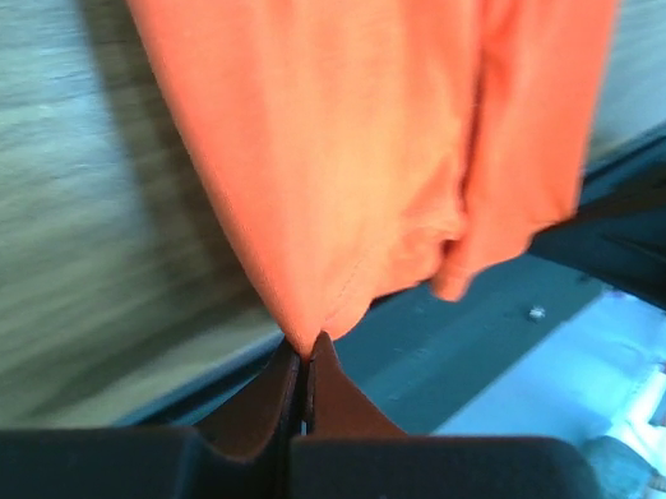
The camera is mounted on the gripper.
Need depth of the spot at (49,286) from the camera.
0.118 m
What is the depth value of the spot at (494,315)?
0.304 m
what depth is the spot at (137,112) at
0.117 m
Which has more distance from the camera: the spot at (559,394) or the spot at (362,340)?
the spot at (559,394)
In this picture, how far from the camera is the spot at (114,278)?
0.128 m
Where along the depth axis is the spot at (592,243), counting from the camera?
0.243 m
